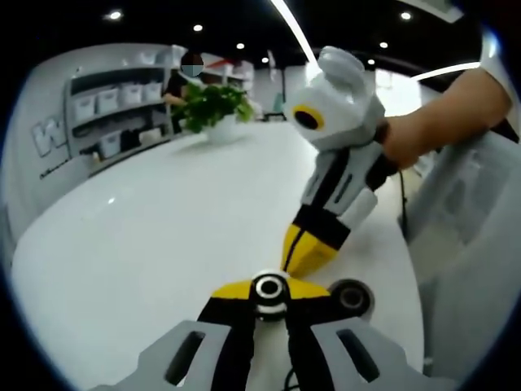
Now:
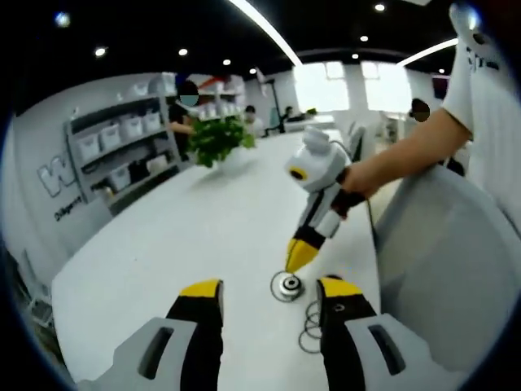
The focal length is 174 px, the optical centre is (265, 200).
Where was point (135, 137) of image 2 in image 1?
[133, 104]
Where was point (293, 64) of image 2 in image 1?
[307, 60]
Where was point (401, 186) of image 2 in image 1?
[440, 161]
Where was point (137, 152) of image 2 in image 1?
[133, 122]
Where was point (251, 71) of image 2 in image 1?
[263, 59]
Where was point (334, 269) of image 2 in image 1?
[350, 272]
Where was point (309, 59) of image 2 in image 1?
hidden
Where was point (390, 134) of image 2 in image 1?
hidden
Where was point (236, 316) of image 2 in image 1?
[161, 330]
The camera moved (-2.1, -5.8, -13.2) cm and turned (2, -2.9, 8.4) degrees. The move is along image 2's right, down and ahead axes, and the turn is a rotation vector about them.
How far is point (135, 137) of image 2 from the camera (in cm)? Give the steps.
Match in image 1: (133, 104)
Lens distortion: too large to triangulate
Estimated depth ≈ 159.1 cm
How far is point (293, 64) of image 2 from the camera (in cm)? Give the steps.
Match in image 1: (307, 60)
Lens distortion: too large to triangulate
Estimated depth ≈ 393.0 cm
